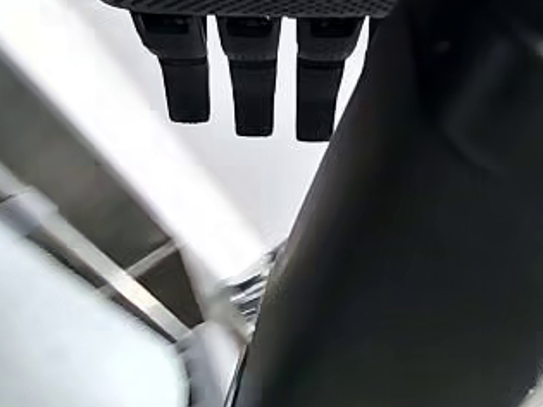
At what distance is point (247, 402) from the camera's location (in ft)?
0.248

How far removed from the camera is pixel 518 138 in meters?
0.045

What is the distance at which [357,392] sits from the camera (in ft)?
0.213

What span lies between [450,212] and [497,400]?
2.6 centimetres

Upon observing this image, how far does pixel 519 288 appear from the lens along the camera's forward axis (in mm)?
52

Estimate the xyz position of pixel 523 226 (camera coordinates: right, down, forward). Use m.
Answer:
(0.024, 0.002, 0.049)

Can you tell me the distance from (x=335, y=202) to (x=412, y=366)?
0.070 feet

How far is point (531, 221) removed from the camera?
4.9 centimetres

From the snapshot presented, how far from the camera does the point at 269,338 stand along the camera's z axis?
69mm

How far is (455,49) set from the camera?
4.4 centimetres

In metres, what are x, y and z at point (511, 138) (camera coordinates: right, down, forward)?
(0.021, -0.006, 0.045)

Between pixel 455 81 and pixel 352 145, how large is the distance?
13 millimetres

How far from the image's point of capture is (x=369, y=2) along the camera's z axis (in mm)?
74

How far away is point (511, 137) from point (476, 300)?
0.018 m

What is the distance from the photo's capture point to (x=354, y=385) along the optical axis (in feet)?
0.211

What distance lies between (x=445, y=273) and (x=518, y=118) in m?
0.017

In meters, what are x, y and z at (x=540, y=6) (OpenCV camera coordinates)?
(0.023, -0.017, 0.043)
